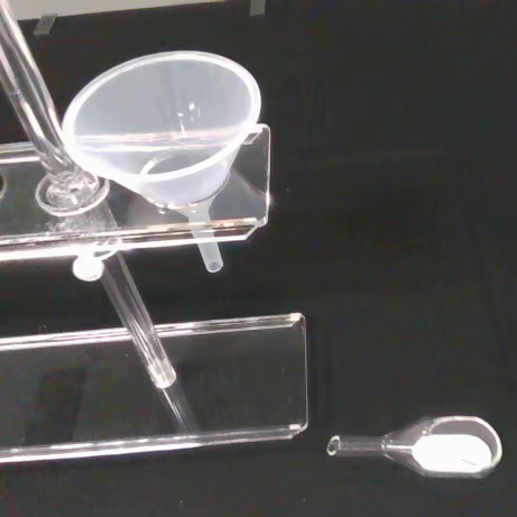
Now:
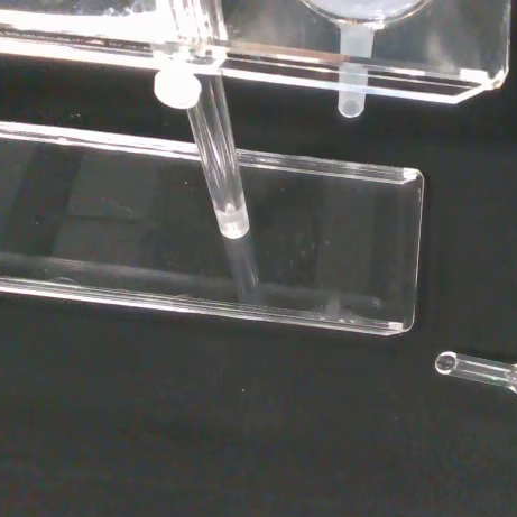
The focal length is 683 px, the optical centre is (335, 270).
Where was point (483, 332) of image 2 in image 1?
[364, 420]
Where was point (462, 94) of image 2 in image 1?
[248, 233]
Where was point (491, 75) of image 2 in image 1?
[258, 218]
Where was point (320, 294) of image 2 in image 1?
[235, 417]
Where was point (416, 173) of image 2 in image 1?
[299, 315]
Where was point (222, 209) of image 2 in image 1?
[151, 362]
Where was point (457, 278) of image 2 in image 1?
[339, 385]
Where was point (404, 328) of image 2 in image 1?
[301, 427]
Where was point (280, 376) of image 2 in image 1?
[210, 483]
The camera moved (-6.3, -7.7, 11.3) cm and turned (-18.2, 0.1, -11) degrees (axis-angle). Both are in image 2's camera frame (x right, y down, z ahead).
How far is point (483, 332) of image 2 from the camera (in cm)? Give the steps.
In image 1: (364, 420)
Lens distortion: small
Corrected for the turn = (364, 420) rotated by (18.2, -0.1, 11) degrees = (354, 204)
Parallax in x = 354 - 483 = -129 px
Pixels from centre = 354 - 335 = 19 px
Depth = (focal length * move right - pixels from centre * move ahead) / parallax = (683 * (-6.3) - 19 * 11.3) / (-129) = (-4302.9 - 214.7) / (-129) = -4517.6 / (-129) = 35.0 cm
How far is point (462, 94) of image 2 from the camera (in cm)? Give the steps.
In image 1: (248, 233)
Lens distortion: small
Corrected for the turn = (248, 233) rotated by (18.2, -0.1, 11) degrees = (271, -13)
Parallax in x = 271 - 462 = -191 px
Pixels from centre = 271 - 335 = -64 px
Depth = (focal length * move right - pixels from centre * move ahead) / parallax = (683 * (-6.3) - (-64) * 11.3) / (-191) = (-4302.9 - (-723.2)) / (-191) = -3579.7 / (-191) = 18.7 cm
